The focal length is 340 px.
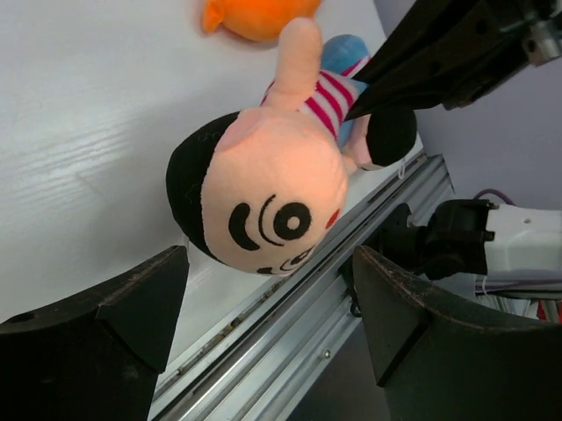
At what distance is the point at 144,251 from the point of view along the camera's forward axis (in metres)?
0.27

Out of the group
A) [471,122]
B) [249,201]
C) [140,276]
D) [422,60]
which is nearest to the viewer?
[140,276]

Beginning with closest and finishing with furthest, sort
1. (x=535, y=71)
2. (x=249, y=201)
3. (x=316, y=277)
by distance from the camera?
(x=249, y=201), (x=316, y=277), (x=535, y=71)

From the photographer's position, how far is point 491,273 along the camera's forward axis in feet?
1.26

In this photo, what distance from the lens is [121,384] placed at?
0.293 ft

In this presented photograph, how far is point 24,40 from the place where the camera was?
0.24 m

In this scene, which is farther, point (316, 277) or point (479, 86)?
point (316, 277)

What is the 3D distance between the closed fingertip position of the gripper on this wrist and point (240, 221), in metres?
0.03

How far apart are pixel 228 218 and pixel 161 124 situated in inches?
6.63

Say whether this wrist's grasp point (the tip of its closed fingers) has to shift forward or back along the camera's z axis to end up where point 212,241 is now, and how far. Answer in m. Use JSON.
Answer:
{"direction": "forward", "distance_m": 0.032}

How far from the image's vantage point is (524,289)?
0.65 m

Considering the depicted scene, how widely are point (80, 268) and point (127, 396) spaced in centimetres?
18.0

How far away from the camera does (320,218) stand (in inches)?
7.29

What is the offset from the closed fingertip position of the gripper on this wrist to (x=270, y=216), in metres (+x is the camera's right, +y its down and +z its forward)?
(-0.001, -0.016, 0.021)

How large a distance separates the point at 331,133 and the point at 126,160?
0.538ft

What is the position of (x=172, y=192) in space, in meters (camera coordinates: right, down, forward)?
(-0.061, -0.013, 0.188)

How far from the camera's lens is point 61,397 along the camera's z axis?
0.07 m

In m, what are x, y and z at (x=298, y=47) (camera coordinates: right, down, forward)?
(0.008, -0.094, 0.192)

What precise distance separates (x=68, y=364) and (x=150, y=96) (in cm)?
27.1

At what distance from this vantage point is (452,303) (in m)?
0.08

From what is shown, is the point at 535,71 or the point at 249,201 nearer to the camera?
the point at 249,201

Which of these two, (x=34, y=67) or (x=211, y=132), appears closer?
(x=211, y=132)

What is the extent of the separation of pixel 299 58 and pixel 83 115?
17.1 centimetres

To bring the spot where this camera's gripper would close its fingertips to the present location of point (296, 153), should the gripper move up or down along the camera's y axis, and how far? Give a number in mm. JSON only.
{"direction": "up", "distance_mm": 47}

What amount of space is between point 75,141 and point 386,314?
249mm

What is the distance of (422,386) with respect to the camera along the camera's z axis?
7.7 centimetres

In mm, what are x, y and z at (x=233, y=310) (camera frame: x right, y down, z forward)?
(-47, 89, 323)
